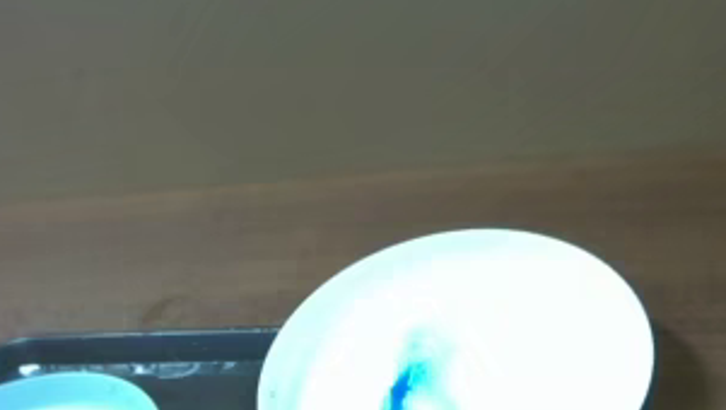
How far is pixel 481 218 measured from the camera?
21.51 inches

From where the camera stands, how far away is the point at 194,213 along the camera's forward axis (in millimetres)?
663

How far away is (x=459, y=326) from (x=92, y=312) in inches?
10.81

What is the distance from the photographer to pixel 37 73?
0.699m

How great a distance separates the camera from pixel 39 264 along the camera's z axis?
0.638m

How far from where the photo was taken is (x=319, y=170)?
67.4cm

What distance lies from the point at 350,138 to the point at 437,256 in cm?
24.3

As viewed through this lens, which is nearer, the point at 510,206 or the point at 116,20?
the point at 510,206

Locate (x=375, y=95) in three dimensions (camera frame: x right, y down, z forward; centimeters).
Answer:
(1.1, -8.8, 62.9)

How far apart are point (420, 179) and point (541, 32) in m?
0.149

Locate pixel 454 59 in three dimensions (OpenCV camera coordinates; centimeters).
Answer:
(7.2, -11.3, 59.8)

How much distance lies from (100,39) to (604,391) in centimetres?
51.4

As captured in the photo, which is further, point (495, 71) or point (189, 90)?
point (189, 90)

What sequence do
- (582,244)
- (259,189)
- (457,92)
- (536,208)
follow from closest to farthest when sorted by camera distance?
(582,244) < (536,208) < (457,92) < (259,189)

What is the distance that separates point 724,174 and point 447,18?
23.1cm

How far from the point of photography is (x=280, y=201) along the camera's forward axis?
646 millimetres

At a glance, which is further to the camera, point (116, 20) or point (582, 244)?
point (116, 20)

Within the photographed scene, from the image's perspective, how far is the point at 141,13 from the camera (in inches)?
25.43

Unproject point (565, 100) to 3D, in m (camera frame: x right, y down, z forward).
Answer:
(0.157, -0.081, 0.591)

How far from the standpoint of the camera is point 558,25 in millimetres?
566

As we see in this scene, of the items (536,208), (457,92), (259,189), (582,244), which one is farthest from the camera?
(259,189)

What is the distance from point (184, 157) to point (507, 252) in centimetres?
37.4

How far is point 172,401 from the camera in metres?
0.431
